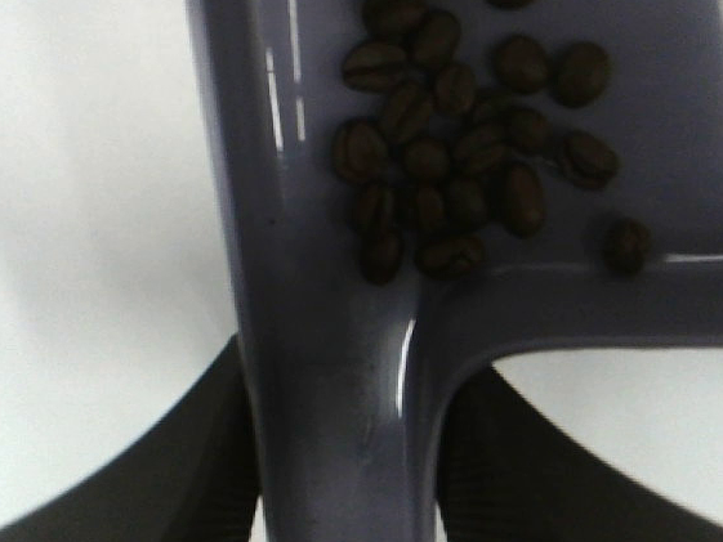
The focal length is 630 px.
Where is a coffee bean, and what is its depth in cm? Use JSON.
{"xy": [374, 66], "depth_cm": 10.1}
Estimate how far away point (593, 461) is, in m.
0.077
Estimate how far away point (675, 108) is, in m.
0.103
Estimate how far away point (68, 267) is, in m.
0.128
